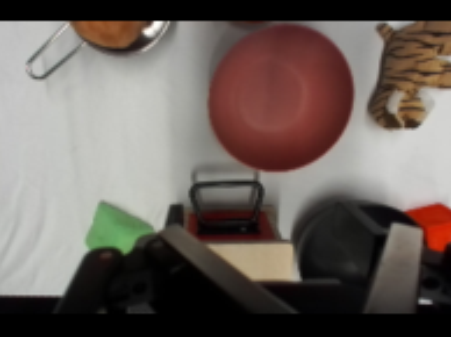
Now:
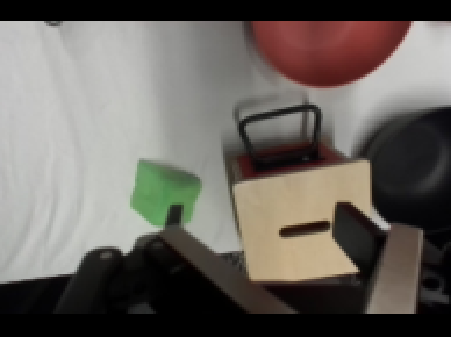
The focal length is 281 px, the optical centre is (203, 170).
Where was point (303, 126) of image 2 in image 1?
[252, 195]
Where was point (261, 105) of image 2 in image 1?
[216, 171]
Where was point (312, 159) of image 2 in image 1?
[249, 230]
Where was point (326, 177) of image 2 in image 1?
[254, 252]
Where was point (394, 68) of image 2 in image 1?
[336, 159]
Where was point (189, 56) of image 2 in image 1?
[157, 120]
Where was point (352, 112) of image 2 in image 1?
[297, 190]
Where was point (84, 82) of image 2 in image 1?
[60, 126]
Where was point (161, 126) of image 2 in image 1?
[124, 175]
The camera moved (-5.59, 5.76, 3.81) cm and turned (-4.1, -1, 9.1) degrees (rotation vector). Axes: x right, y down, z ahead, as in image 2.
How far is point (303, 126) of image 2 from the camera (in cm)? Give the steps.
Match in image 1: (252, 195)
Lens distortion: small
Without the rotation = (252, 195) rotated by (4.1, 1, -9.1) degrees = (259, 167)
Disparity in x = 259 - 303 = -44 px
Pixels from centre = 259 - 203 = 56 px
Depth = (focal length * move right - pixels from centre * move ahead) / disparity = (281 * (-5.59) - 56 * 3.81) / (-44) = (-1570.79 - 213.36) / (-44) = -1784.15 / (-44) = 40.5 cm
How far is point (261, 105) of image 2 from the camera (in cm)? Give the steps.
Match in image 1: (216, 171)
Lens distortion: small
Without the rotation = (216, 171) rotated by (4.1, 1, -9.1) degrees = (219, 148)
Disparity in y = 148 - 105 = 43 px
Pixels from centre = 148 - 170 = -22 px
Depth = (focal length * move down - pixels from centre * move ahead) / disparity = (281 * 5.76 - (-22) * 3.81) / 43 = (1618.56 - (-83.82)) / 43 = 1702.38 / 43 = 39.6 cm
